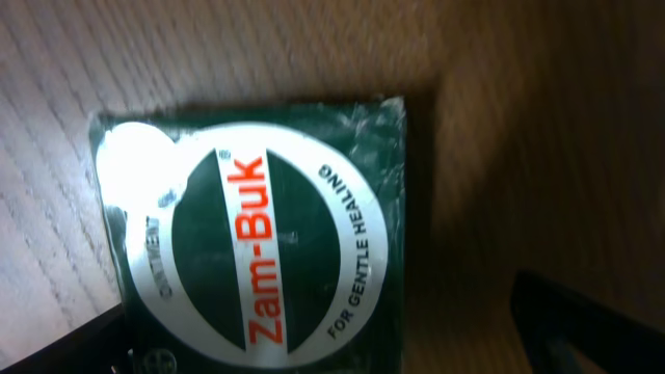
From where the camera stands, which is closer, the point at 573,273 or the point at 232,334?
the point at 232,334

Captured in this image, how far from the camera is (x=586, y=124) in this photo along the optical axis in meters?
0.087

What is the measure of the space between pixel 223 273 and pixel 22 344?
0.080m

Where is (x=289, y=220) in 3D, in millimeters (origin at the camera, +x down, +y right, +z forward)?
(7, -8, 69)

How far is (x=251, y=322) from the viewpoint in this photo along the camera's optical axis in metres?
0.074

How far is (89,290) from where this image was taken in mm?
96

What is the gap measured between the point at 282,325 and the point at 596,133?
0.093 m

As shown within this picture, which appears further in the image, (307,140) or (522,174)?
(522,174)

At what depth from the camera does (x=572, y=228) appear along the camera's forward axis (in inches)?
3.69

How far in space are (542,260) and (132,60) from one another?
122 mm

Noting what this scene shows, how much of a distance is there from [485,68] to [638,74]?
0.039 metres

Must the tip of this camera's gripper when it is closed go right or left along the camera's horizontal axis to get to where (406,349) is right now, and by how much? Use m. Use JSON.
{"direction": "right", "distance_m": 0.024}

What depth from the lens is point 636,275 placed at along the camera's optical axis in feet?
0.319

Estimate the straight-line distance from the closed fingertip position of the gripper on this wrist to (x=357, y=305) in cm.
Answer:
2.4

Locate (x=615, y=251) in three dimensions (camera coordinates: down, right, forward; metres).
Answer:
(0.019, 0.082, 0.095)

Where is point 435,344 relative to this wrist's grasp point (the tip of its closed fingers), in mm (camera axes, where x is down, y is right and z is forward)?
(13, 32, 7)

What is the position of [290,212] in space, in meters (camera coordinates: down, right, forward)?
(0.005, -0.008, 0.069)

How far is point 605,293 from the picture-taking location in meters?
0.098

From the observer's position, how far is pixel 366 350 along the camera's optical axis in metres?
0.076

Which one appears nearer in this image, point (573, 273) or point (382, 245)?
point (382, 245)

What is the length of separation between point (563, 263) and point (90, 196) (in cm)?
13.3

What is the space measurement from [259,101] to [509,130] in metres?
0.065

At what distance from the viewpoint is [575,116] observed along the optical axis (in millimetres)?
87

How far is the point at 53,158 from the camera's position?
0.087 meters
